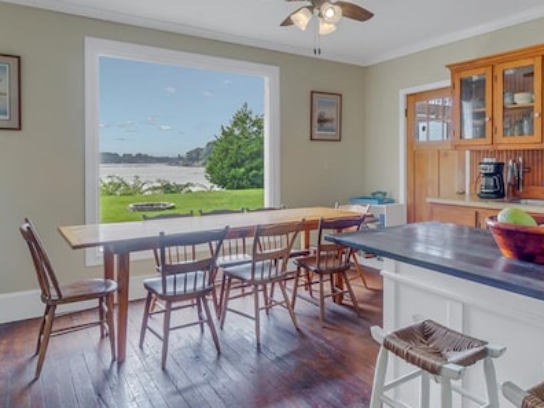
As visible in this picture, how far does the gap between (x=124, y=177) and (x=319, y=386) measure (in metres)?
2.95

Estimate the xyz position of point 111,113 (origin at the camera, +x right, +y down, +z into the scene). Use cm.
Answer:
(-156, -90, 431)

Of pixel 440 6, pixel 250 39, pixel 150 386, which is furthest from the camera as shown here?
pixel 250 39

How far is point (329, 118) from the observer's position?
510 cm

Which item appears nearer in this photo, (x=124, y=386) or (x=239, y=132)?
(x=124, y=386)

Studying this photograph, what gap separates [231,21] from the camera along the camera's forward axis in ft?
12.8

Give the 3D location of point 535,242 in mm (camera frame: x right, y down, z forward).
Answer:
(939, 137, 1438)

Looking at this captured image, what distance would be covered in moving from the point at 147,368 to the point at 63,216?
5.56 feet

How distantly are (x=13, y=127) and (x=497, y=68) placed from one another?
4.05 meters

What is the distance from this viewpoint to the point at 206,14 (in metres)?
3.73

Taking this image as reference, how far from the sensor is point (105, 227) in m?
3.22

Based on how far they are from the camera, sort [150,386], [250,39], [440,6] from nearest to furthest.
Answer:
[150,386] < [440,6] < [250,39]

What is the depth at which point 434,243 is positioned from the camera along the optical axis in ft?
5.94

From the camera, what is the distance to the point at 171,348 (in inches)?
119

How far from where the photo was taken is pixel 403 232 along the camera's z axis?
2.06 metres

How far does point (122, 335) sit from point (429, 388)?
192cm

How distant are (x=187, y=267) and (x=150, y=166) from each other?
2.16 metres

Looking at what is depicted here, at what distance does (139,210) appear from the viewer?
4.50m

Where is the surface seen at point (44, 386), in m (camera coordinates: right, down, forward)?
(-1.26, 1.02, 2.58)

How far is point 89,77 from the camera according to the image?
148 inches

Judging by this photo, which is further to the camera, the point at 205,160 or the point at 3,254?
the point at 205,160

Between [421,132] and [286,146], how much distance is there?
1.56 metres
